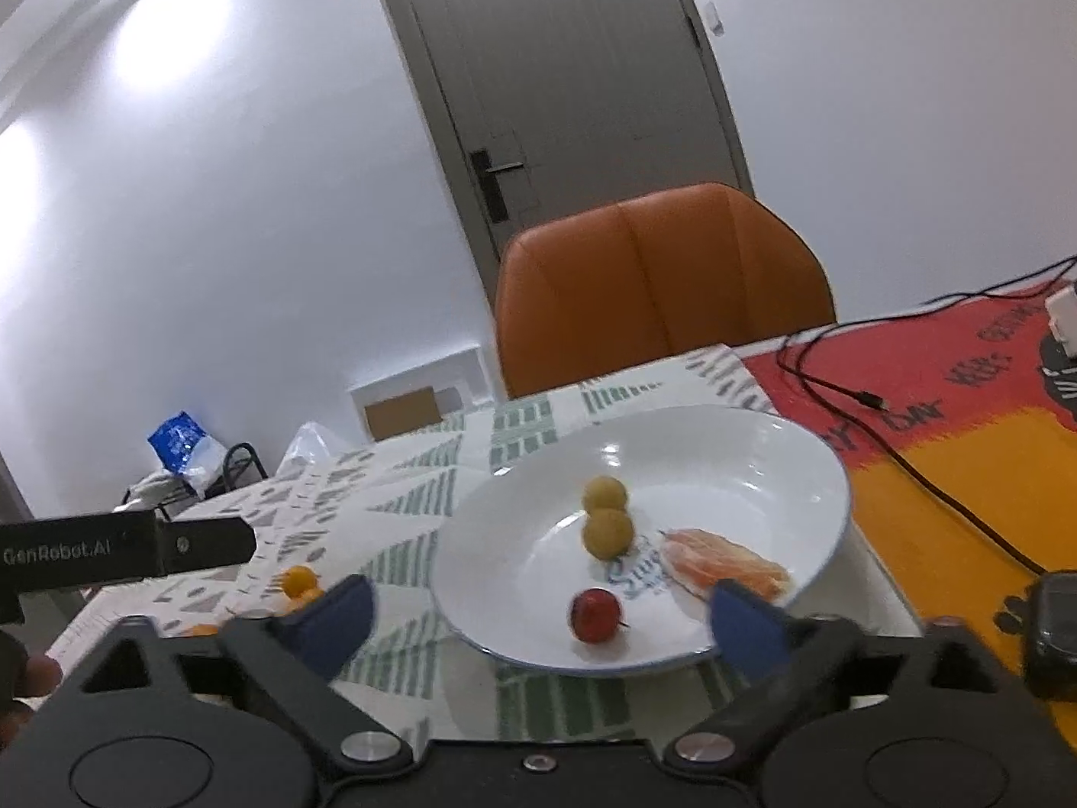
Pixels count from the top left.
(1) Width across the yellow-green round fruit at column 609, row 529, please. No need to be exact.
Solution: 1 inch
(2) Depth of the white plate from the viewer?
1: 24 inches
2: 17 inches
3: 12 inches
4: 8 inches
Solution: 3
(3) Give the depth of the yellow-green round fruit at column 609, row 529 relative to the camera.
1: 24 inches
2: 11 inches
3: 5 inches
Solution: 2
